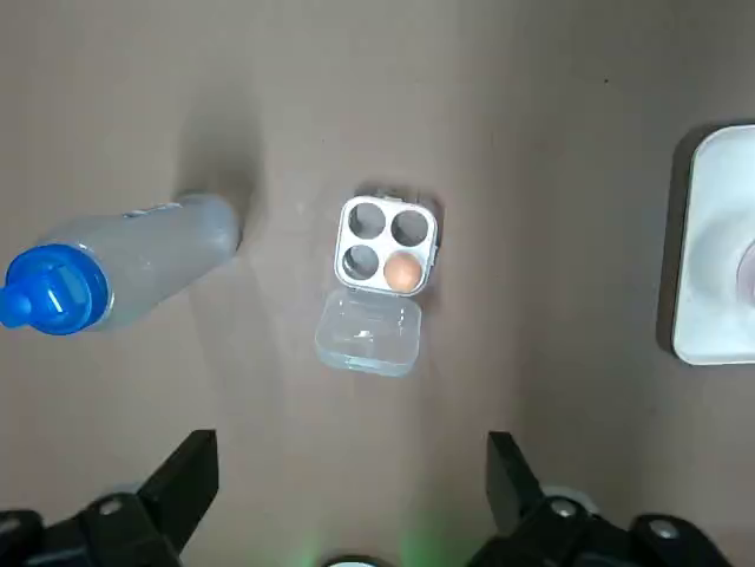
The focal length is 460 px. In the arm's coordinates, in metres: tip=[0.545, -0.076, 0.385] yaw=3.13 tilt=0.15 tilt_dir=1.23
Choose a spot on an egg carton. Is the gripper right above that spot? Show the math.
Egg carton: pixel (387, 242)
Where the gripper would land: (393, 249)
Offset right in the picture ≈ -0.006 m
Offset up in the picture ≈ 0.007 m
Picture right, in the arm's axes = (cos(yaw), sin(yaw)) = (cos(3.13), sin(3.13)) = (-1.000, 0.012)
Picture up, in the arm's axes = (-sin(yaw), cos(yaw)) = (-0.012, -1.000)
Move = offset right × picture right + offset up × picture up = -0.006 × (-1.000, 0.012) + 0.007 × (-0.012, -1.000) = (0.006, -0.007) m
Target = tip + move = (0.545, -0.076) + (0.006, -0.007) = (0.551, -0.083) m
Distance to move = √(0.006² + (-0.007)²) = 0.009 m
Lined up (within 0.02 m)? 0.009 < 0.02, so yes
